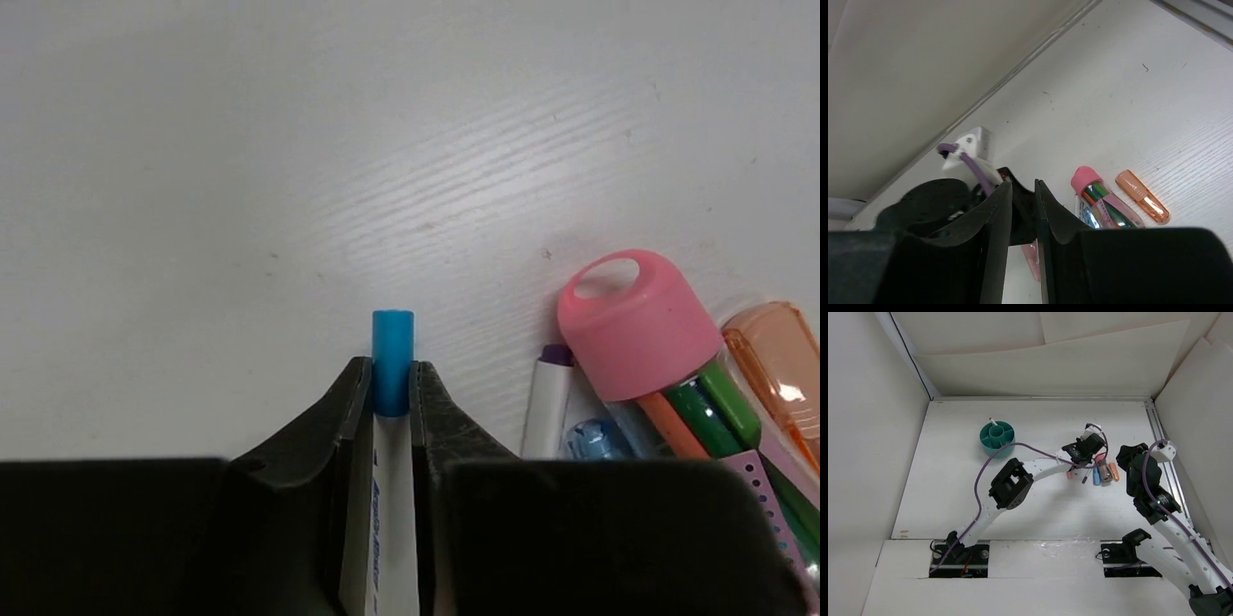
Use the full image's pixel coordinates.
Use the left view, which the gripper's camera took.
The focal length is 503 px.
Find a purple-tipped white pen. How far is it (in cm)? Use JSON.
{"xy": [550, 384], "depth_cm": 18.3}
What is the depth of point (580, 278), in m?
0.171
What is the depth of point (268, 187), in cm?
18.5
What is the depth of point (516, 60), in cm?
18.5
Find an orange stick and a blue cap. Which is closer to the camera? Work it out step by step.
Orange stick: at (775, 352), depth ≈ 17.3 cm
Blue cap: at (392, 340), depth ≈ 14.7 cm
Depths: 14.7 < 17.3
Closer to the camera: blue cap
